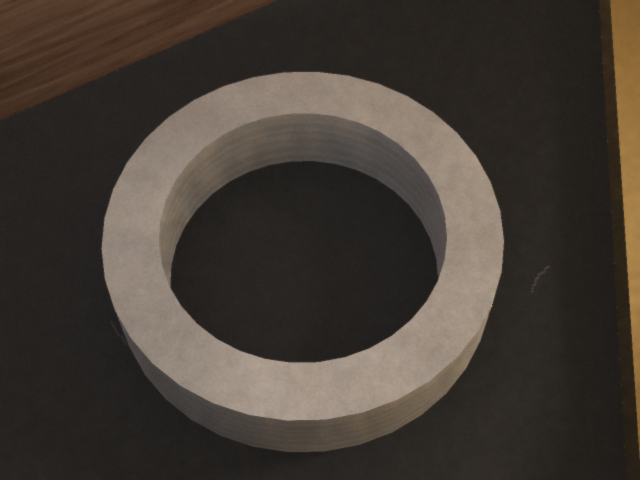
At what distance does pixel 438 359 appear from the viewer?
0.837ft

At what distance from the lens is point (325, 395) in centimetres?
25.0

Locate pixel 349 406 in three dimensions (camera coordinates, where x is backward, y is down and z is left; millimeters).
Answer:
(-249, 40, -7)

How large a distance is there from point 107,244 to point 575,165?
0.141 m

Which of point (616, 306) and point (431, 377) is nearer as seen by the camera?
point (431, 377)

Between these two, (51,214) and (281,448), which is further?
(51,214)

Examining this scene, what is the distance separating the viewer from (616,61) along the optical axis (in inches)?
12.42

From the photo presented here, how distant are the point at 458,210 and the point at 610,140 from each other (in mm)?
66

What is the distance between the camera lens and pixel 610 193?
1.007 ft

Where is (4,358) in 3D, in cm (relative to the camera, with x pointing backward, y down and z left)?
(-28.1, 3.2, 8.6)

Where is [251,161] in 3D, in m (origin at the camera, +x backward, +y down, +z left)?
(-0.307, -0.023, 0.020)

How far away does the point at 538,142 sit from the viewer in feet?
1.038

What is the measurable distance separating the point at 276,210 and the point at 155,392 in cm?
6.5

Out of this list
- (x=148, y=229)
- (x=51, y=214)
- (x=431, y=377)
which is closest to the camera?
(x=431, y=377)

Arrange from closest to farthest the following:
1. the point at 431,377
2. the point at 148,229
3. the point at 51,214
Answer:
the point at 431,377, the point at 148,229, the point at 51,214

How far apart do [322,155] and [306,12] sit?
60mm

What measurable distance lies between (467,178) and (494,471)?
0.255 ft

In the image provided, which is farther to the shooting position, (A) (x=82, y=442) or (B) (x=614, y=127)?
(B) (x=614, y=127)

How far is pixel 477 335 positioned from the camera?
265 mm

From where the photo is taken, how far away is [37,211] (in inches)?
11.98

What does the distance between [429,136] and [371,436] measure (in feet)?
0.276

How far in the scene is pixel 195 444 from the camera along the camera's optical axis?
26.9 cm

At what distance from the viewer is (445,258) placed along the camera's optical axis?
0.883ft
